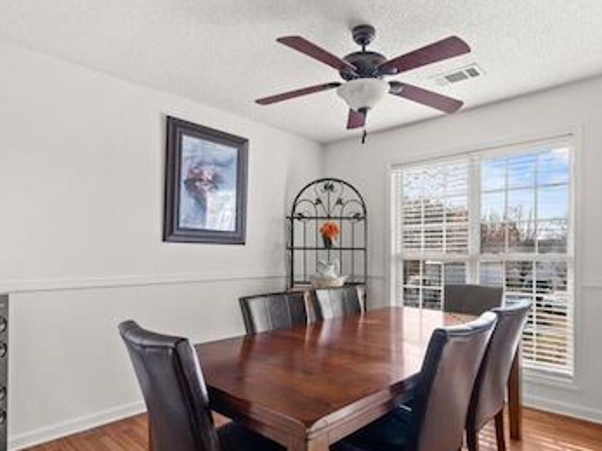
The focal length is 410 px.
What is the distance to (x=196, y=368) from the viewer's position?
1.18 meters

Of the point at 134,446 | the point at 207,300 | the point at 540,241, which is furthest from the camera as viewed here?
the point at 207,300

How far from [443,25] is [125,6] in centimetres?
164

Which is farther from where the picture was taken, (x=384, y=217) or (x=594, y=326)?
(x=384, y=217)

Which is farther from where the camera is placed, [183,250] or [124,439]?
[183,250]

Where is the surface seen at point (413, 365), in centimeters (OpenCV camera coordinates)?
(45, 56, 155)

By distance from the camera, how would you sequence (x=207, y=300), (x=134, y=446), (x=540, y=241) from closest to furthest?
(x=134, y=446)
(x=540, y=241)
(x=207, y=300)

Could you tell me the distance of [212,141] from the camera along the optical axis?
3.67m

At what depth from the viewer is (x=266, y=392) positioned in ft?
4.21

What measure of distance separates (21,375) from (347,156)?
131 inches

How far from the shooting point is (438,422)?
1382mm

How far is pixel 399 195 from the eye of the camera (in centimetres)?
407

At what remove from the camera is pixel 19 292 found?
8.70 feet

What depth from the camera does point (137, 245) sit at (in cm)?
323

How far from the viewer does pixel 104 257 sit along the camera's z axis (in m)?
3.05

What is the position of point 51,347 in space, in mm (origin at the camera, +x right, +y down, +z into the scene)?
(-1577, 801, 2754)

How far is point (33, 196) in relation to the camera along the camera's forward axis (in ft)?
9.03

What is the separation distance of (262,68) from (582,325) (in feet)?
9.48

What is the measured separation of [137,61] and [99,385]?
222 cm

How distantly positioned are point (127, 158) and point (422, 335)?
2.43 m

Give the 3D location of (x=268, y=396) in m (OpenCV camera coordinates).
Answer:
(-0.10, 0.54, 1.25)

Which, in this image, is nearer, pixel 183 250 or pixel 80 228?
pixel 80 228

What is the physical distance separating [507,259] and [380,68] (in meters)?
2.09
